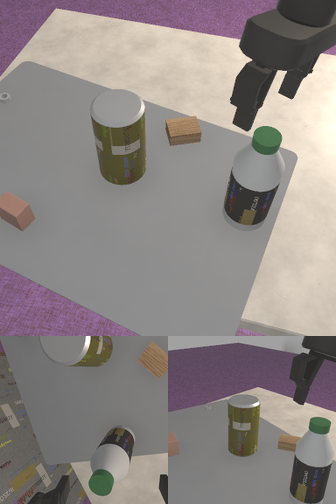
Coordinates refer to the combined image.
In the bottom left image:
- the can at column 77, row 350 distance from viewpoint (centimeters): 19.4
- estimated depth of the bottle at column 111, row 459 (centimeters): 22.4
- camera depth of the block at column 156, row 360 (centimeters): 25.3
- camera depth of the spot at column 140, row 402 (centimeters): 30.1
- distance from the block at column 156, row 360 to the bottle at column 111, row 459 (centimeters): 16.9
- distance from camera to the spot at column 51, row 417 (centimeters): 38.3
